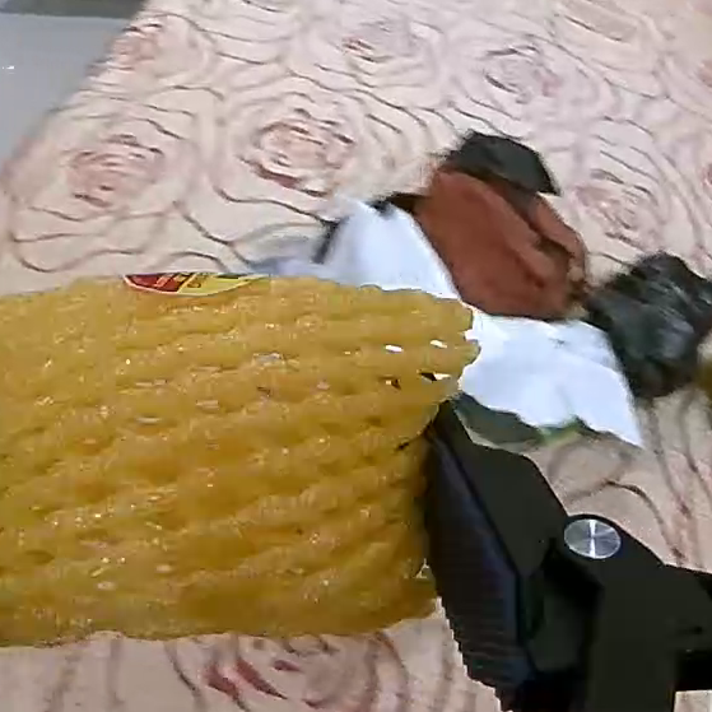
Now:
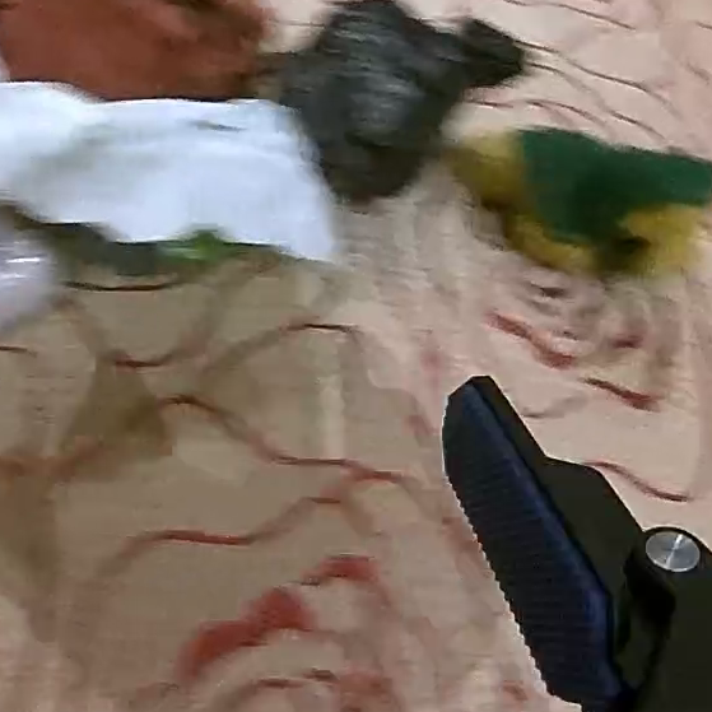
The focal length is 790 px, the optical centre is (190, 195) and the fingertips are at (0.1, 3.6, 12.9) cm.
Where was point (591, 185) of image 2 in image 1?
out of view
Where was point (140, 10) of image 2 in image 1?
[521, 253]
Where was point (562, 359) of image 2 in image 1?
out of view
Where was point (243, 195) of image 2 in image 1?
[588, 395]
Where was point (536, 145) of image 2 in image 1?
out of view
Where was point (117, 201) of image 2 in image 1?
[517, 396]
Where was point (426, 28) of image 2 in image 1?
[696, 278]
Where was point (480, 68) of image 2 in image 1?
out of view
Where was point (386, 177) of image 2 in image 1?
[665, 386]
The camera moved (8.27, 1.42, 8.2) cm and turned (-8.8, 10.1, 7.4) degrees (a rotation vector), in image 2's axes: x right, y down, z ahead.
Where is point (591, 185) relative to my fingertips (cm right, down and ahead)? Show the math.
Same point in image 1: out of view, so can't triangulate
Depth ≈ 17.6 cm
Right of the camera ≈ 9.8 cm
Down from the camera ≈ -0.2 cm
From the fingertips = (right, down, depth) − fingertips = (9.8, -0.2, 17.6) − (0.1, 3.6, 12.9) = (9.7, -3.8, 4.7) cm
Would closing now pinch that exact spot? no
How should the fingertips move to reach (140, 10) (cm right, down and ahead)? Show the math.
Same point in image 1: (521, 253)
Lens distortion: too large to triangulate
Depth ≈ 20.6 cm
Right of the camera = (x − centre x) × depth ÷ focal length = (140 − 190) × 20.6 ÷ 790 = -1.3 cm
Down from the camera = (y − centre y) × depth ÷ focal length = (10 − 195) × 20.6 ÷ 790 = -4.8 cm
From the fingertips = (right, down, depth) − fingertips = (-1.3, -4.8, 20.6) − (0.1, 3.6, 12.9) = (-1.4, -8.4, 7.7) cm
Would closing now pinch that exact spot? no
